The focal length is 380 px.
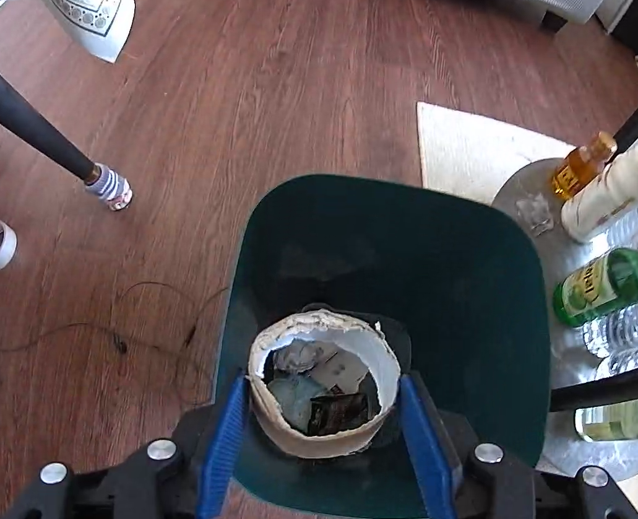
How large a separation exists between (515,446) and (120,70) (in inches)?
36.54

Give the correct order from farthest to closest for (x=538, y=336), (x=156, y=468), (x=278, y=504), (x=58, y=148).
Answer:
(x=58, y=148), (x=538, y=336), (x=278, y=504), (x=156, y=468)

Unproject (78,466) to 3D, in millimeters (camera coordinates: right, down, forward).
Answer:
(-348, 290, 404)

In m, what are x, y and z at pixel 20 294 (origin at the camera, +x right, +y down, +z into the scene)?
(-0.500, 0.050, 0.489)

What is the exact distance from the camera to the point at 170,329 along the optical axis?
1.616ft

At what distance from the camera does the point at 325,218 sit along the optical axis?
0.307 metres

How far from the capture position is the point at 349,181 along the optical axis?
10.42 inches

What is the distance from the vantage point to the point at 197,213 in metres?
0.561

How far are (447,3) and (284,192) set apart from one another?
100.7 cm

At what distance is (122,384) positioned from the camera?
45.7cm

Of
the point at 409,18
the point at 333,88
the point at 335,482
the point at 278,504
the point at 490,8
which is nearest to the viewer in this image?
the point at 278,504

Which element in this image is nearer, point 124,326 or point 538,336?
point 538,336

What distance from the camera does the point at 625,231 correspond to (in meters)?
0.386

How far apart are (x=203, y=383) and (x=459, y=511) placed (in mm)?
463

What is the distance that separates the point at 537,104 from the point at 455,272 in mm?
654

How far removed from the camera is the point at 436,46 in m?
0.770

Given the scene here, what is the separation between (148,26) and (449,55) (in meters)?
0.732

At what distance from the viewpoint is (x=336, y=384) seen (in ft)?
1.526

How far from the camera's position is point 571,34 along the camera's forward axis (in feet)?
3.047

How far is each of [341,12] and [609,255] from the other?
0.809 metres

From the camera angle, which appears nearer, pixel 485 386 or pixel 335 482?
pixel 335 482

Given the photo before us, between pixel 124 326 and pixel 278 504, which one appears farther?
pixel 124 326

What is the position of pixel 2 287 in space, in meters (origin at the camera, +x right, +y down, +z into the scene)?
(-0.552, 0.039, 0.490)
